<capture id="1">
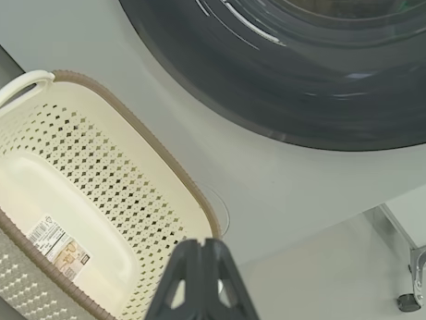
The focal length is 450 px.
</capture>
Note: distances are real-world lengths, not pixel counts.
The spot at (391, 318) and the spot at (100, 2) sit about 39.2 inches from each other.
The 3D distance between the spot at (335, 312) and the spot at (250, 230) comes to 17.5 inches.
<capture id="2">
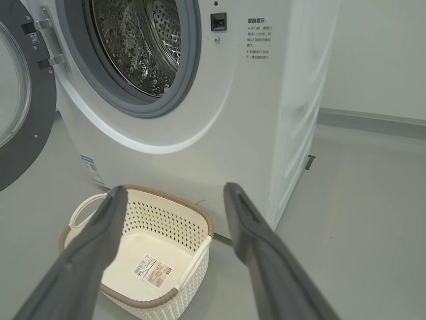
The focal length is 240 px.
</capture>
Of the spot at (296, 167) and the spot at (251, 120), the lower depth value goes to the spot at (251, 120).
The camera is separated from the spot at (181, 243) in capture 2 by 21.8 inches.
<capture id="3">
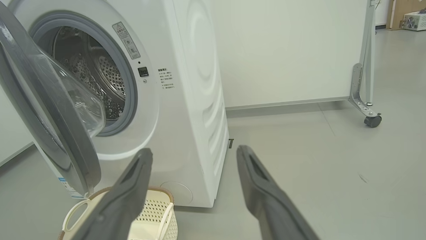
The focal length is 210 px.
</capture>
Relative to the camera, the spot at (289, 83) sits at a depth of 40.7 inches.
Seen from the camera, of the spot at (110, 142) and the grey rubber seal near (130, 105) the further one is the spot at (110, 142).
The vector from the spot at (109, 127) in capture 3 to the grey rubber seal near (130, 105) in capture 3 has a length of 4.6 inches.
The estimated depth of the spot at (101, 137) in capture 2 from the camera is 22.7 inches.
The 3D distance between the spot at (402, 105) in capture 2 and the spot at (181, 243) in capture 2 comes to 31.0 inches.
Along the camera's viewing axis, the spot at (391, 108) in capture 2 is 32.6 inches out.
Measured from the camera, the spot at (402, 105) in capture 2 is 32.0 inches away.
